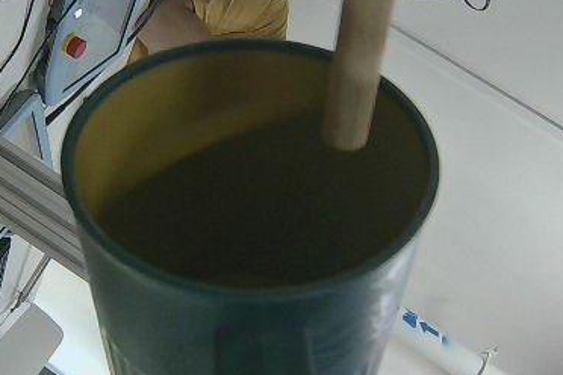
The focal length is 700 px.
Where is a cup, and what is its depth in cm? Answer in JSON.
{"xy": [247, 247], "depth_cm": 21.6}
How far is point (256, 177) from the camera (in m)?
0.202
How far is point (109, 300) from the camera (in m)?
0.143
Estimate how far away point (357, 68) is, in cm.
14.7
